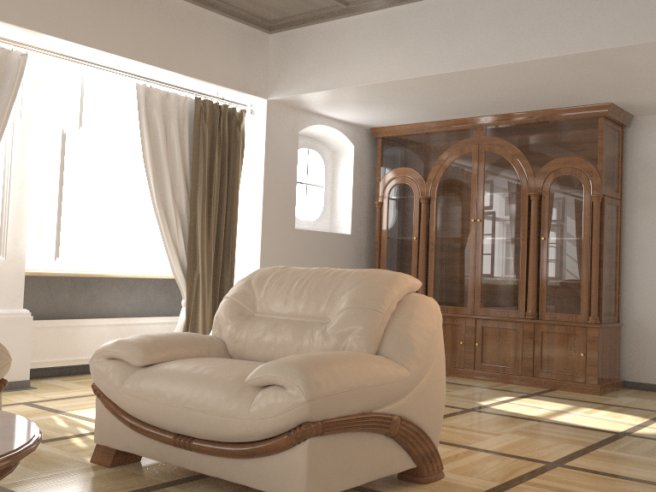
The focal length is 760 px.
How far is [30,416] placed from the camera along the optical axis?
171 inches

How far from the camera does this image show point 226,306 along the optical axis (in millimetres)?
3683

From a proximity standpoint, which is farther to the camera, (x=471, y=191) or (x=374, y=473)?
(x=471, y=191)

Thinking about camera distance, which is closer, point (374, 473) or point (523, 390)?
point (374, 473)

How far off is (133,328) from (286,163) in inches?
73.9

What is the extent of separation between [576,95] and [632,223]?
4.35 feet

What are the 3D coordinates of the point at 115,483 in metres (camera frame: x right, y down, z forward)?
(-0.85, 0.95, 3.07)

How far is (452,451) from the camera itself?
3.81 m

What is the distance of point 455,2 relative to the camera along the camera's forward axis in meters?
5.25

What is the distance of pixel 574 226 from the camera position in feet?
20.0

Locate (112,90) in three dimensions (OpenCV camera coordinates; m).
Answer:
(-1.77, -1.28, 6.28)

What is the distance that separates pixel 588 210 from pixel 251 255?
9.14 feet

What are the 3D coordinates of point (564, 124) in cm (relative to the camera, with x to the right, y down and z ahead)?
(195, -100, 620)

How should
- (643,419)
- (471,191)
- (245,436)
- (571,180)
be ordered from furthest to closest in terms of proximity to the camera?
(471,191) > (571,180) > (643,419) > (245,436)

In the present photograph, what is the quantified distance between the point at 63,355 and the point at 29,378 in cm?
54

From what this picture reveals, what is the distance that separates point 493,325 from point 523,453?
2.72 m

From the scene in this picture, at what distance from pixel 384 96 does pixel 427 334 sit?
3215mm

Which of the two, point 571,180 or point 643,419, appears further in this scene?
point 571,180

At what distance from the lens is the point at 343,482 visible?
109 inches

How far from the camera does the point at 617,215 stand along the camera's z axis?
6.27 m

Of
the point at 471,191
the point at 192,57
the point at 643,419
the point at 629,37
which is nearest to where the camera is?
the point at 629,37

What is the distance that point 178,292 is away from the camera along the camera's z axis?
268 inches

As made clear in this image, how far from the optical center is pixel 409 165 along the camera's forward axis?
7.15 metres
